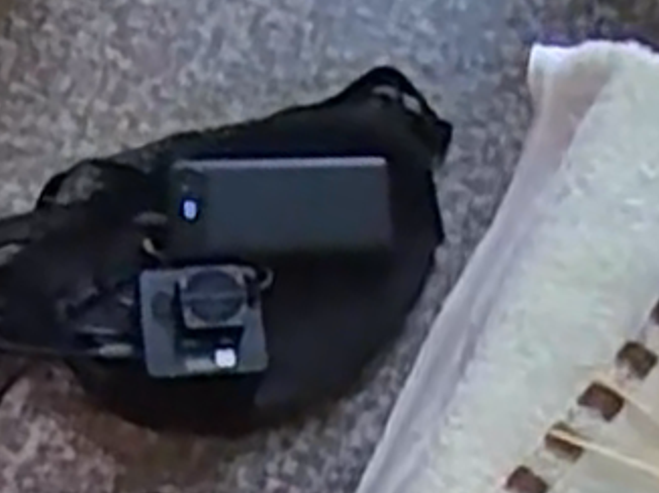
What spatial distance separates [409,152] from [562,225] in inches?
20.55

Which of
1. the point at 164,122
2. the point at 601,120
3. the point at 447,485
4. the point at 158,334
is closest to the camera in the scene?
the point at 447,485

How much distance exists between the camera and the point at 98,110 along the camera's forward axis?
3.315ft

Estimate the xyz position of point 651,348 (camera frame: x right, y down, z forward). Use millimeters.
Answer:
(95, 30, 440)

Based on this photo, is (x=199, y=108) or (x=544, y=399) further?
(x=199, y=108)

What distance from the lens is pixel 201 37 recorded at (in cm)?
104.2

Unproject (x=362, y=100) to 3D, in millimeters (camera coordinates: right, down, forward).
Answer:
(23, -102, 1008)

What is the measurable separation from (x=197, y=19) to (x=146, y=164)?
5.44 inches

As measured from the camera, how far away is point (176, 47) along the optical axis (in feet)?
3.400

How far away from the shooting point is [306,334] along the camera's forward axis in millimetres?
945

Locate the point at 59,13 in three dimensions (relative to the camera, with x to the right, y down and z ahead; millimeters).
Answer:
(-197, -170, 1037)

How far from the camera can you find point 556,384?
0.434 metres

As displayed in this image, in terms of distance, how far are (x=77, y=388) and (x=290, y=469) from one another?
14.7 centimetres

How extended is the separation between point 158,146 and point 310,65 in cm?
12.9

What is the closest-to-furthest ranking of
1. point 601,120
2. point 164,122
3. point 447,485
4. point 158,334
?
point 447,485, point 601,120, point 158,334, point 164,122

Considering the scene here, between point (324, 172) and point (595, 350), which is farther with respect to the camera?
point (324, 172)

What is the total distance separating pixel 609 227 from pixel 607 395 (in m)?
0.053

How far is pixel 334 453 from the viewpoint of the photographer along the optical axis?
92.7cm

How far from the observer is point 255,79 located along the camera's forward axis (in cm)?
102.9

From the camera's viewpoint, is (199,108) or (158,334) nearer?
(158,334)

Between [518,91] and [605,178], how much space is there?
57.1 cm

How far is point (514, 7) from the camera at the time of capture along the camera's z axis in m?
1.050

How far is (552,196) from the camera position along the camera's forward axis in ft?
1.514
